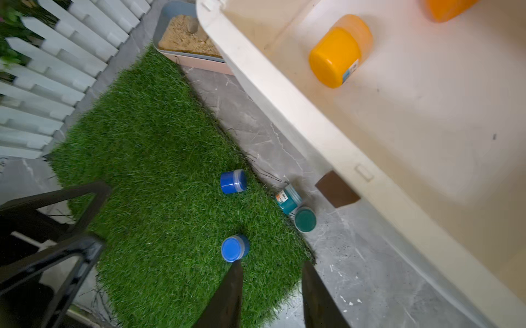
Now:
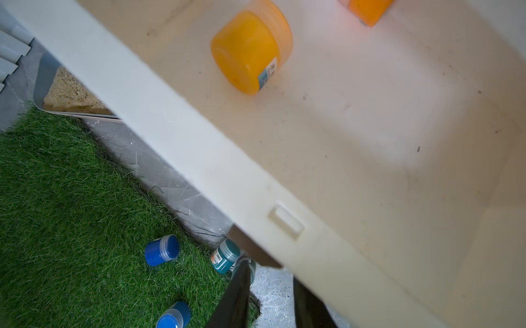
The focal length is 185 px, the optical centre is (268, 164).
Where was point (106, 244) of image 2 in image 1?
[187, 170]
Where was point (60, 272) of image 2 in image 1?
[150, 186]
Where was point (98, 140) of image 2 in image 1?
[190, 84]
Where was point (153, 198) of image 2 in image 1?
[229, 138]
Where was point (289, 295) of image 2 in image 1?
[346, 254]
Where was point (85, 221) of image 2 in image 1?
[172, 148]
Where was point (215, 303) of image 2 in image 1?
[273, 243]
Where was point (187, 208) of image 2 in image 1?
[256, 152]
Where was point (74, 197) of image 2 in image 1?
[167, 127]
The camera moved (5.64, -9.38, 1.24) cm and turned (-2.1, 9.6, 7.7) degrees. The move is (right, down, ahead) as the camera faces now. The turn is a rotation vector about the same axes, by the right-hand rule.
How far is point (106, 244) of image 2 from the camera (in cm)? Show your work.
Same point in image 1: (187, 170)
Lens distortion: small, but non-square pixels can throw off triangulation
Depth ≈ 28.3 cm
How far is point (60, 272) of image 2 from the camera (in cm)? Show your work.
Same point in image 1: (150, 186)
Lens distortion: small, but non-square pixels can throw off triangulation
Depth ≈ 27.3 cm
